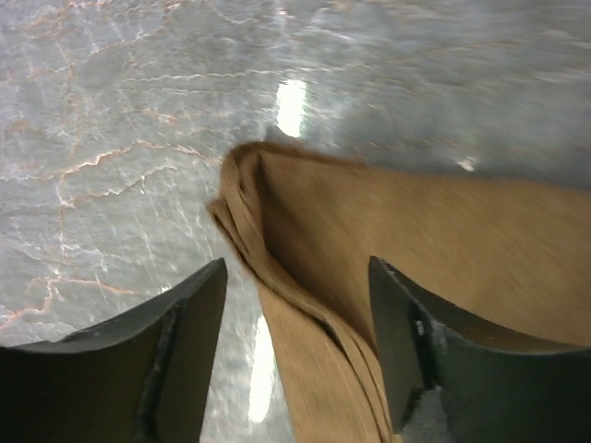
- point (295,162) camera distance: 7.6 in
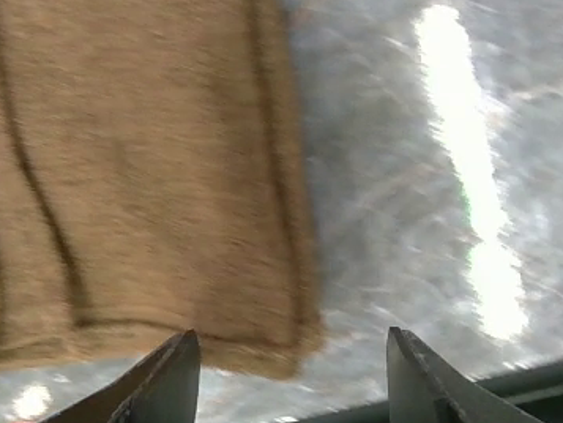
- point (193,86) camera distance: 5.8 in
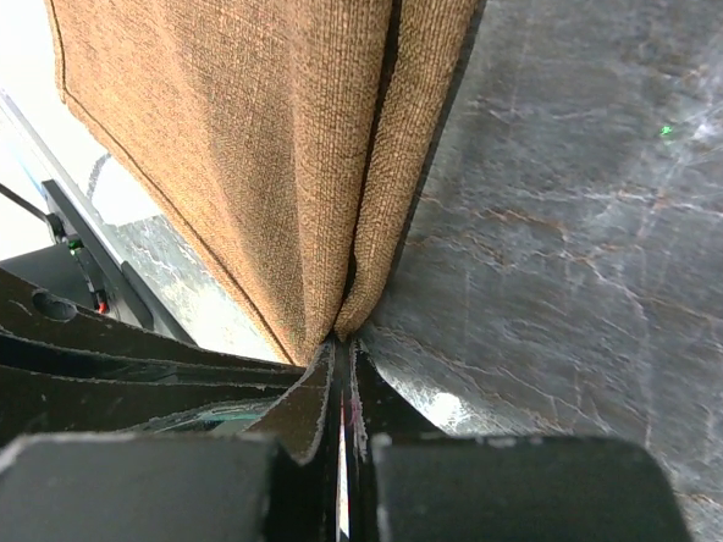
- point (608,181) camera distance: 3.1 in
